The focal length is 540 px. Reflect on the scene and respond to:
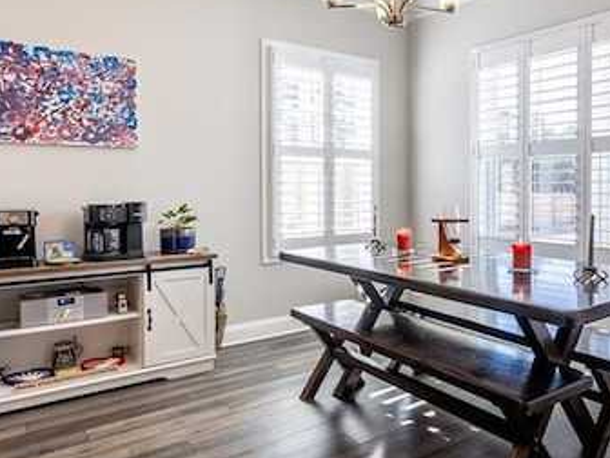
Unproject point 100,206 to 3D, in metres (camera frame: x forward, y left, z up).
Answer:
(3.52, 1.21, 0.15)

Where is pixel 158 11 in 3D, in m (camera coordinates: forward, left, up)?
(3.91, 1.00, 1.54)

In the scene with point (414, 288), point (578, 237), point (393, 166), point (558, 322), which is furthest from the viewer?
point (393, 166)

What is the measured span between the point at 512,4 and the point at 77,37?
3.15 m

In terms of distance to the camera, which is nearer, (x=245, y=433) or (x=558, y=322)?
(x=558, y=322)

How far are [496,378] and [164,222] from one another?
8.79ft

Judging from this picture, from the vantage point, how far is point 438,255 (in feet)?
9.11

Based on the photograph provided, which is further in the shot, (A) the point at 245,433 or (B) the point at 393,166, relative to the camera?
(B) the point at 393,166

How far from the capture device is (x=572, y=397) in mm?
2014

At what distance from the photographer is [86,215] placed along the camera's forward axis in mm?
3567

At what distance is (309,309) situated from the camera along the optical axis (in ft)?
11.0

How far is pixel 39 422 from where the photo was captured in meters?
3.16

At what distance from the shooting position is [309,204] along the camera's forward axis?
4571 mm

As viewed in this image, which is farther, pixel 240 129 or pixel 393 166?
pixel 393 166

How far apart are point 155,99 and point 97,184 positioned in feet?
2.30

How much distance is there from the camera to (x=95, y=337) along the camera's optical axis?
3798 mm

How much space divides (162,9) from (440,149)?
253 cm

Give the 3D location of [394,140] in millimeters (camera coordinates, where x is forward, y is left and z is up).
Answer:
(5032, -874, 843)

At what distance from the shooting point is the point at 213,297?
12.5 feet

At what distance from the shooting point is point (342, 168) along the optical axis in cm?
471

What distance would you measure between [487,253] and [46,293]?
2.66 m

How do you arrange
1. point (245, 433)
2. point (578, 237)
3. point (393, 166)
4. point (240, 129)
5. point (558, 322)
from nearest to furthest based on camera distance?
point (558, 322)
point (245, 433)
point (578, 237)
point (240, 129)
point (393, 166)

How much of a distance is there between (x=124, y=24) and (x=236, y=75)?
32.8 inches
